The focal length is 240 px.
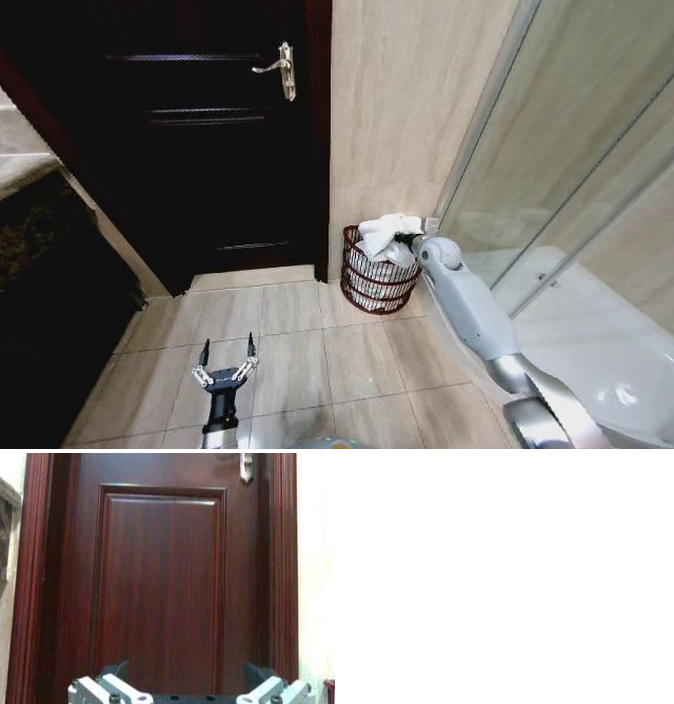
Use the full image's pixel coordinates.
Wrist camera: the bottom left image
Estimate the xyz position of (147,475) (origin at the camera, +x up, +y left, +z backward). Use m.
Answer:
(0.270, 0.068, -0.855)

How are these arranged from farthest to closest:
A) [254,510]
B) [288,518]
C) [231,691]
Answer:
[254,510]
[231,691]
[288,518]

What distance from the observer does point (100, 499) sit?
85.2cm

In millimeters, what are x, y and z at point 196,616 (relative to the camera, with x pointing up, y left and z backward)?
(-93, -97, -792)

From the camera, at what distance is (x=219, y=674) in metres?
0.766

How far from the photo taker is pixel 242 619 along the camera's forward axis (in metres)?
0.779

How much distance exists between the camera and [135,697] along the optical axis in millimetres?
135

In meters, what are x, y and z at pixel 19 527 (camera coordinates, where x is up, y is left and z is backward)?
(0.115, 0.443, -0.741)

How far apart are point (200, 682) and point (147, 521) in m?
0.440

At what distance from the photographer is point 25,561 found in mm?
717

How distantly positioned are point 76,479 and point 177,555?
40.9 cm

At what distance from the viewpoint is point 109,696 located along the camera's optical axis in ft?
0.465

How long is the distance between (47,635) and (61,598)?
0.106 m

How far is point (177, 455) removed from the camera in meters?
0.858

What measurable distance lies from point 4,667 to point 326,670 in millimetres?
913

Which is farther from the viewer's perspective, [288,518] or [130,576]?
[130,576]

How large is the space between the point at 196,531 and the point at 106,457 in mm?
376

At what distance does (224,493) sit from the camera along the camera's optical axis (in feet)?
2.729

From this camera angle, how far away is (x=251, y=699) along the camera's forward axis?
4.95 inches

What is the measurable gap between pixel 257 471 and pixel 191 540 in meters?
0.290

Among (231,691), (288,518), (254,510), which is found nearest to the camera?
(288,518)

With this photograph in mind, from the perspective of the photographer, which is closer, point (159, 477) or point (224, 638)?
point (224, 638)
